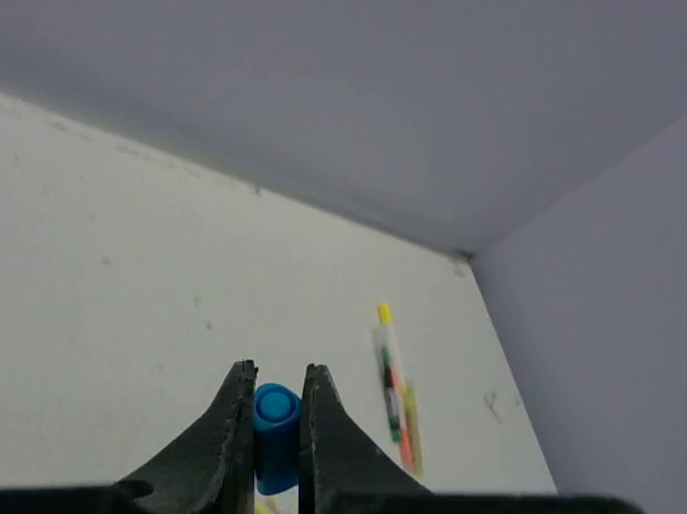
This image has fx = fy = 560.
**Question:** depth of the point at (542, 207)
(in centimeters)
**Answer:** 94.3 cm

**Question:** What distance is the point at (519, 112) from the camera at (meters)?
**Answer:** 0.738 m

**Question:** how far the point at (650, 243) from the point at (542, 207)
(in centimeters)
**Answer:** 18.1 cm

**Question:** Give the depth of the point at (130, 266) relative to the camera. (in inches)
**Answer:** 19.4 in

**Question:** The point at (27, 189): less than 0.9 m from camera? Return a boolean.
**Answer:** True

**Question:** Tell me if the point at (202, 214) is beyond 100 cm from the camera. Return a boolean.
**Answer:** False

